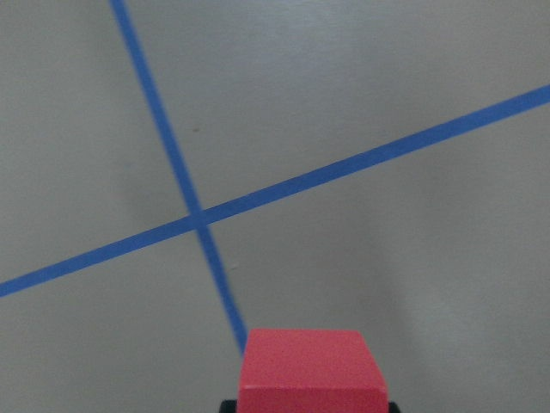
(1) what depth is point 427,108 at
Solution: Point 427,108 has a depth from the camera of 9.7 in.
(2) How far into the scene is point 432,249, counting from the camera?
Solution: The distance from the camera to point 432,249 is 9.8 in.
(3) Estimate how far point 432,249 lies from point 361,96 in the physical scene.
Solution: A straight line from point 361,96 to point 432,249 would be 4.2 in long.
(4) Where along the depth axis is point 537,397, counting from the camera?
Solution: Point 537,397 lies at roughly 9.6 in from the camera.
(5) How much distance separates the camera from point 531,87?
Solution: As far as I can tell, point 531,87 is 9.3 in from the camera.
